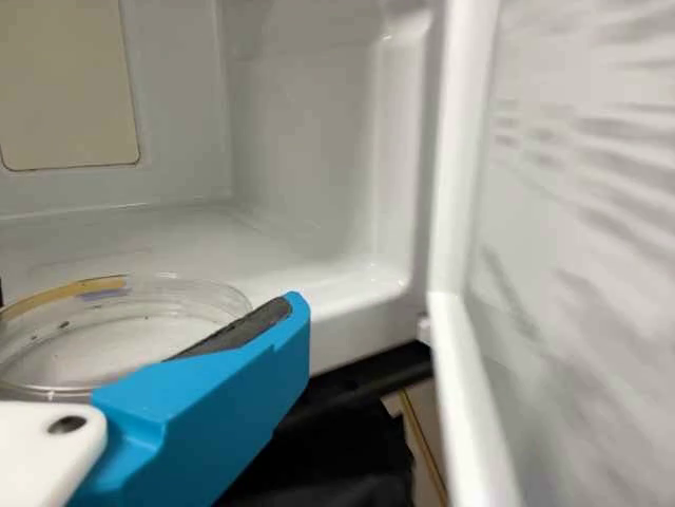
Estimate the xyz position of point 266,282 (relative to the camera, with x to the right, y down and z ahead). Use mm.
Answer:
(-41, 17, 271)

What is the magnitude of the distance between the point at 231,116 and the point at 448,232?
27.1 cm

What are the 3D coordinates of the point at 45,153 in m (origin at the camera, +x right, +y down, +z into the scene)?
(-0.225, -0.076, 0.369)

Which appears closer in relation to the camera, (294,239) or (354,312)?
(354,312)

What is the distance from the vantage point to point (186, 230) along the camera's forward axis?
36.7cm

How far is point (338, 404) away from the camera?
0.24m

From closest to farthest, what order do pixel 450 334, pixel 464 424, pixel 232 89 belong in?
1. pixel 464 424
2. pixel 450 334
3. pixel 232 89

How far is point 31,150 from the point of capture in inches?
14.27

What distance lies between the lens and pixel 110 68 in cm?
37.3

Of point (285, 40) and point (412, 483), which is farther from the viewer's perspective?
point (285, 40)

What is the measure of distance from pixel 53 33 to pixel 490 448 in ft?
1.29

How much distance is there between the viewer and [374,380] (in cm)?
25.5

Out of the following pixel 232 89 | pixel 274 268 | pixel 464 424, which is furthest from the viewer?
pixel 232 89

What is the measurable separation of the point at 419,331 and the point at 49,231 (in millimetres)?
274

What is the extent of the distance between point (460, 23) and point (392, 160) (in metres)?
0.08

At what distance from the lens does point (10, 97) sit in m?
0.34

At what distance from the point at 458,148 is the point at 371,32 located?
9.0cm

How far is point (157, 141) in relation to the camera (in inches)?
15.97

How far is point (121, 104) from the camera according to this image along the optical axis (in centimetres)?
38.4

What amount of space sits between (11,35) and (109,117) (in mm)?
82

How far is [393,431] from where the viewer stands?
10.17 inches

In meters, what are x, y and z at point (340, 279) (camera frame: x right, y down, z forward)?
(0.002, 0.015, 0.270)
